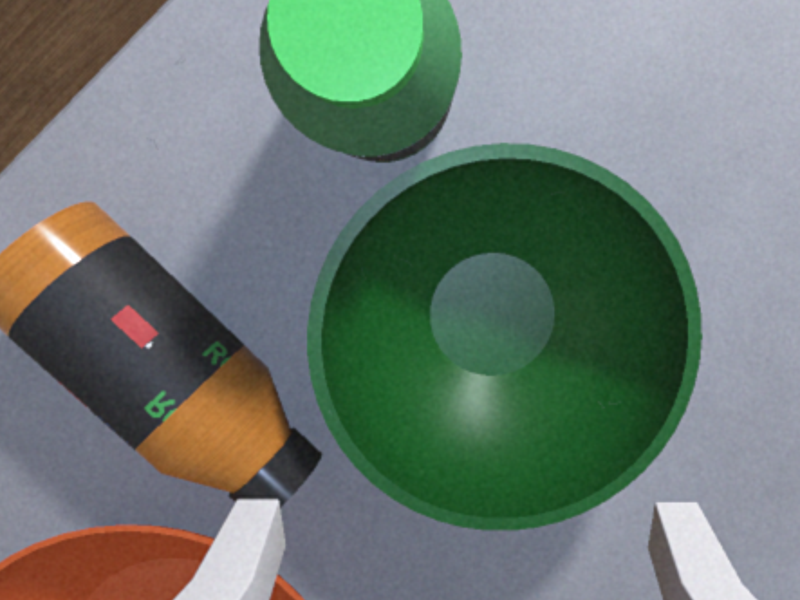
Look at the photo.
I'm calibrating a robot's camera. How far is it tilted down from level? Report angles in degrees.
80
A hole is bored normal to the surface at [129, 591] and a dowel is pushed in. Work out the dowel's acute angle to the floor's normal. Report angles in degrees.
0
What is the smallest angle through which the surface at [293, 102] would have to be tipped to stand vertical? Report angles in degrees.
28
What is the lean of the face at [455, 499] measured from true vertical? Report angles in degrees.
6
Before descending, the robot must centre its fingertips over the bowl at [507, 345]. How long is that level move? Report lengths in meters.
0.023
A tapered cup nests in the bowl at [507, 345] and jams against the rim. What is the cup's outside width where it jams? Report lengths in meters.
0.108
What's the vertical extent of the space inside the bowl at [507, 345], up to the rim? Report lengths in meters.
0.048
